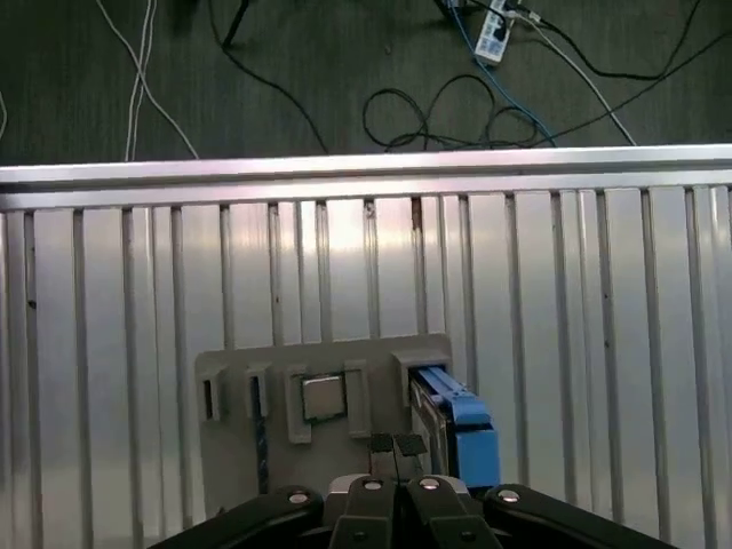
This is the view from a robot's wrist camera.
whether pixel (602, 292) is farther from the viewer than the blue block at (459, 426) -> Yes.
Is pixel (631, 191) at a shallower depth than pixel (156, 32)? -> Yes.
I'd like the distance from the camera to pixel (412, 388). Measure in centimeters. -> The depth is 32.8 cm.
